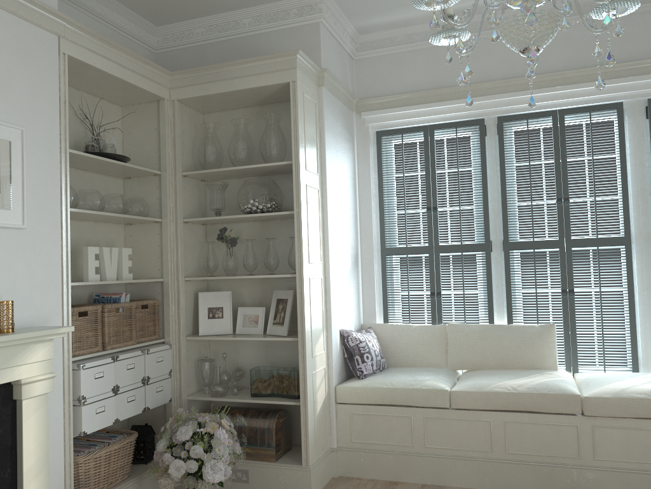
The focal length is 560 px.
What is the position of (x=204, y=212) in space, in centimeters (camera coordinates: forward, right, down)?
(423, -91, -24)

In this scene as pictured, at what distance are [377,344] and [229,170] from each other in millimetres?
1688

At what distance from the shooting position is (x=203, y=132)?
406 cm

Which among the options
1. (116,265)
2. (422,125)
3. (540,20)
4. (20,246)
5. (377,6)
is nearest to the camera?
(540,20)

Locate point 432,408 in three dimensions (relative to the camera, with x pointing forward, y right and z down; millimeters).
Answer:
(3690, 701, 1071)

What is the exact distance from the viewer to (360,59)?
4732 mm

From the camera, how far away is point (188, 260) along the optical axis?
13.1 ft

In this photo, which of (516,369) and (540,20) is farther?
(516,369)

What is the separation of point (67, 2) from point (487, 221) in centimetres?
328

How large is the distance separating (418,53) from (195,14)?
1.77m

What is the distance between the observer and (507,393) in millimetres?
3525

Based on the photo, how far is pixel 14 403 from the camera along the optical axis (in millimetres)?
2513

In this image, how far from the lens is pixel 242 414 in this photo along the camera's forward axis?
3762 mm

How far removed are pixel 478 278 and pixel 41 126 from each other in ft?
10.5

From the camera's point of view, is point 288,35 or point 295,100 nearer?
point 295,100

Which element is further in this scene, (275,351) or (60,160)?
(275,351)

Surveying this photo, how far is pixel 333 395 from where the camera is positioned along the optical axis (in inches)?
153

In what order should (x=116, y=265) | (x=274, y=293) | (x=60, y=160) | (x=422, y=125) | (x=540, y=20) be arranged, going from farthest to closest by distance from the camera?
(x=422, y=125) → (x=274, y=293) → (x=116, y=265) → (x=60, y=160) → (x=540, y=20)

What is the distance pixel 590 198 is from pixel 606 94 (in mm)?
759

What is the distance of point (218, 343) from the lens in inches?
165

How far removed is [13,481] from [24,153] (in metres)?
1.51

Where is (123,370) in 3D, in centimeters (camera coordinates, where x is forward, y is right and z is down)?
(333, -120, 75)

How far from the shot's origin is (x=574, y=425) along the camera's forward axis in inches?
133
